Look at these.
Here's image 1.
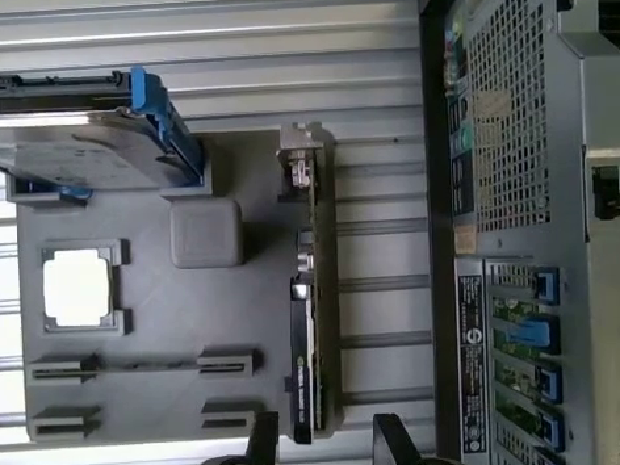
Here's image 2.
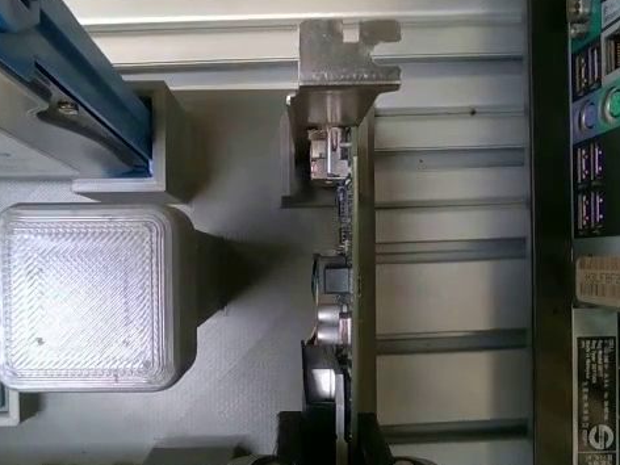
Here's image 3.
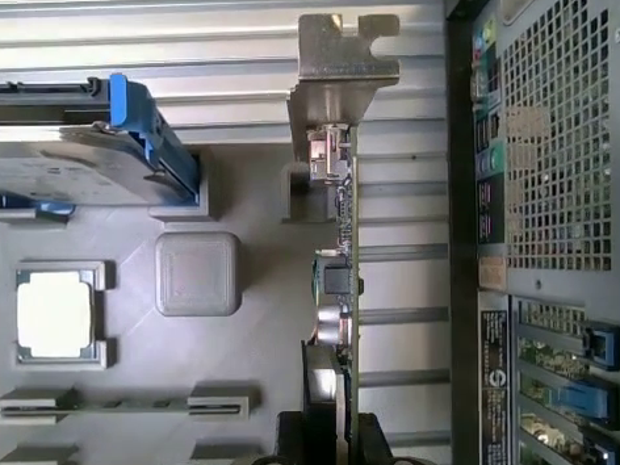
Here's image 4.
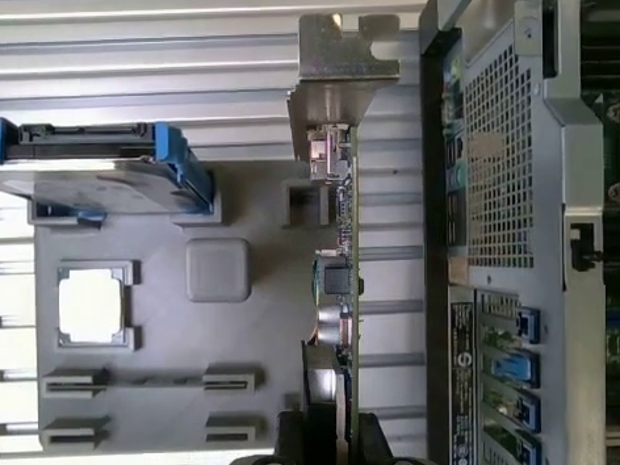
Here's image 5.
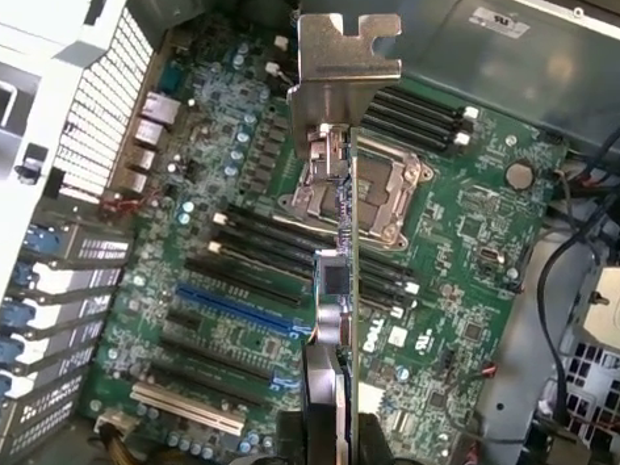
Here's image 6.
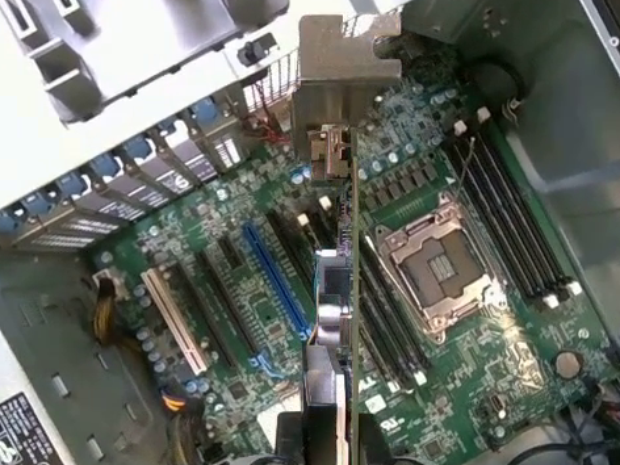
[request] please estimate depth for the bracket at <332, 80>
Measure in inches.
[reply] About 5.5 inches
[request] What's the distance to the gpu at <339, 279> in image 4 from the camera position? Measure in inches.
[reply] About 6.4 inches
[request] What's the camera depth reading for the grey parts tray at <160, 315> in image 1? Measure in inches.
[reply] About 13.6 inches
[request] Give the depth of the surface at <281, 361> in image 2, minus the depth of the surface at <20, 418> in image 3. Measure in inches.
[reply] -2.6 inches
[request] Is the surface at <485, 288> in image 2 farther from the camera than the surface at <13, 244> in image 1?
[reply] No
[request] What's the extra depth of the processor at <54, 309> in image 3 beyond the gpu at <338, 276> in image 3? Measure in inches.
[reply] About 5.2 inches
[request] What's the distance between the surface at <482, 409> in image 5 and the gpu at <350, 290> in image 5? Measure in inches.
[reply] About 11.8 inches
